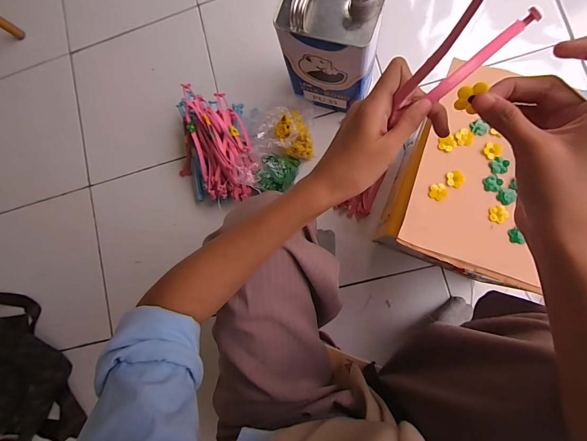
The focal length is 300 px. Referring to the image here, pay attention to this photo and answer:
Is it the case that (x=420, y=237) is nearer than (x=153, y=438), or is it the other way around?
(x=153, y=438)

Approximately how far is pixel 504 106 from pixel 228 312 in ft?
1.022

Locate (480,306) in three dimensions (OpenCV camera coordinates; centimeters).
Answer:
(31.1, 14.3, 50.2)

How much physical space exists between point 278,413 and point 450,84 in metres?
0.406

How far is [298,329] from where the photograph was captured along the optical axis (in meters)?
0.363

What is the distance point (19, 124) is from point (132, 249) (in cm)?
58.8

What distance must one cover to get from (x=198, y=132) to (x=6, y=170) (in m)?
0.715

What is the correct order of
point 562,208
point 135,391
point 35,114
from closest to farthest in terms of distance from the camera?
point 562,208
point 135,391
point 35,114

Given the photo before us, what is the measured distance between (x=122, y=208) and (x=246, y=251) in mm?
636

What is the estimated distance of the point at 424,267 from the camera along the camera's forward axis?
641 mm

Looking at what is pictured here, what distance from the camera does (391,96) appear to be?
231 mm

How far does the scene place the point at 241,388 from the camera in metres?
0.383

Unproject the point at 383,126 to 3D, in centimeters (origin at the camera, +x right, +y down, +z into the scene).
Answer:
(7.1, -7.4, 23.7)

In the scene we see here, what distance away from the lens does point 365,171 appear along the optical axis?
238 mm

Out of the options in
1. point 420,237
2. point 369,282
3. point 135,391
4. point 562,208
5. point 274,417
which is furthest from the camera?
point 369,282

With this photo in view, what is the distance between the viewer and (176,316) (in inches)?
10.57

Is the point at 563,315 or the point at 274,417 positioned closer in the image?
the point at 563,315

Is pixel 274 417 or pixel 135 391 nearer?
pixel 135 391

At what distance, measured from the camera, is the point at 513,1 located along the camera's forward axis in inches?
28.16

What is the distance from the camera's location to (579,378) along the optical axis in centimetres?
22.7

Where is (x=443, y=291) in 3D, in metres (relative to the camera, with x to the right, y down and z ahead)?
(0.313, 0.148, 0.630)

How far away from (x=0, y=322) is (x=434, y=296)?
1034 mm

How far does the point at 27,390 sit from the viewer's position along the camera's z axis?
2.069 feet
